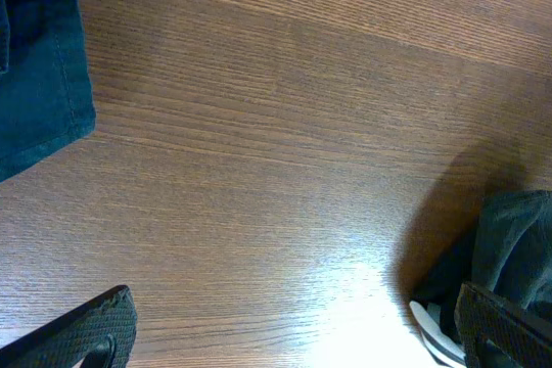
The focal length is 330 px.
For the longest reach from an image edge to the navy garment located at (33, 112), should the arm enter from the left or right edge?
[1] left
[2] right
Answer: 2
Would the part of the dark blue denim garment located at (518, 256) be in the half of this photo touching the neighbouring image if the neighbour went on the right?
[1] no
[2] yes
Answer: 2
